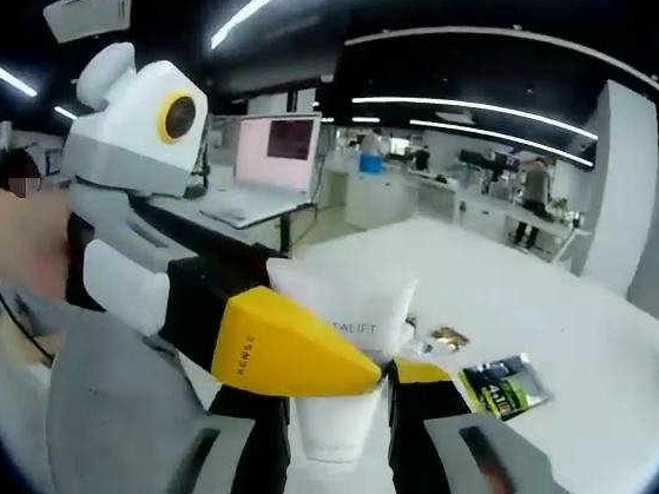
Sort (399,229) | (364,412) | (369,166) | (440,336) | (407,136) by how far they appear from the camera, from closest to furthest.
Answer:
(364,412) < (440,336) < (399,229) < (369,166) < (407,136)

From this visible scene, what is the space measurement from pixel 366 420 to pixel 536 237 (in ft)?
15.426

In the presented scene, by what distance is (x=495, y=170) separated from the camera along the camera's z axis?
13.108 ft

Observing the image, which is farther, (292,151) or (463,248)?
(463,248)

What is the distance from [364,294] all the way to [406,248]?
744mm

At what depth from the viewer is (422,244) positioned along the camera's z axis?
0.841 meters

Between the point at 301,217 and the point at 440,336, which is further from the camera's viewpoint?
the point at 301,217

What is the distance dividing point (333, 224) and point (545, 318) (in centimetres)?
306.1

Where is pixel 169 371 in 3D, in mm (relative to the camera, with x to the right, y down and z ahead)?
(-231, 176, 270)

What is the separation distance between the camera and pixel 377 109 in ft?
16.549

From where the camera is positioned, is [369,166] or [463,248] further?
[369,166]

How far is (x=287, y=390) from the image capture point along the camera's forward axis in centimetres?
6.7

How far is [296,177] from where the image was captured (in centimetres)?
68.5

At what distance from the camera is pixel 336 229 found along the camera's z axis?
10.667 ft

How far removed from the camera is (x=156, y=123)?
8.4 centimetres

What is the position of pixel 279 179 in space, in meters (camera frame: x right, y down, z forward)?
(-0.148, -0.200, 0.716)

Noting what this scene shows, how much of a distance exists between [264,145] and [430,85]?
14.725 feet

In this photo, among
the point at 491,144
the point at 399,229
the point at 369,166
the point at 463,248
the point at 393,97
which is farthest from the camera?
the point at 393,97

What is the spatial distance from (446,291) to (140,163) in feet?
1.989

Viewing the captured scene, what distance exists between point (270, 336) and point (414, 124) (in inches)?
224.99

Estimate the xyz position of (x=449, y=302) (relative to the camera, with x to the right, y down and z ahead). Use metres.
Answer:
(0.266, 0.123, 0.501)

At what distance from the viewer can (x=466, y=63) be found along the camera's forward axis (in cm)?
260.7

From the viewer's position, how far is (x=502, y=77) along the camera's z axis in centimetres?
247.8
